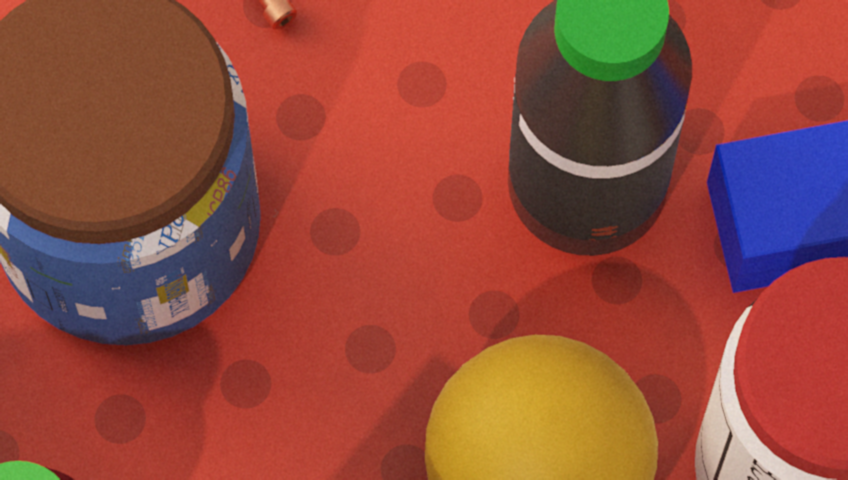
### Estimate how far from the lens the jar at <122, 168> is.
Approximately 0.876 m

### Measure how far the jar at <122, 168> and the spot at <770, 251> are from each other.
Approximately 0.196 m

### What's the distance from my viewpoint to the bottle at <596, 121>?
Approximately 0.882 m

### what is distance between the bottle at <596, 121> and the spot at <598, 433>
Approximately 0.087 m

